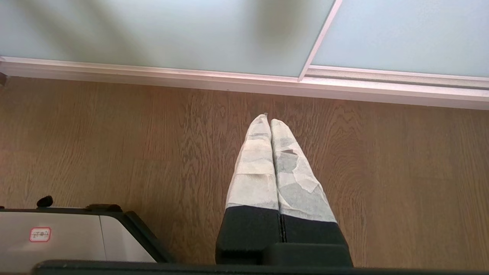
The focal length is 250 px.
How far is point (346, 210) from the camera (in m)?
0.701
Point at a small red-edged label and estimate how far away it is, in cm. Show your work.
Pixel: (39, 234)
Opposite edges: (29, 234), (50, 234)
Size in the image = 50 − 29 = 21 px
Actual size ≈ 3.5 cm
Distance = focal length × actual size ÷ size in the image = 250 × 3.5 ÷ 21 = 41.7 cm
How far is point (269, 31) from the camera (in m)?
0.499
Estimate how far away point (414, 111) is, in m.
0.769
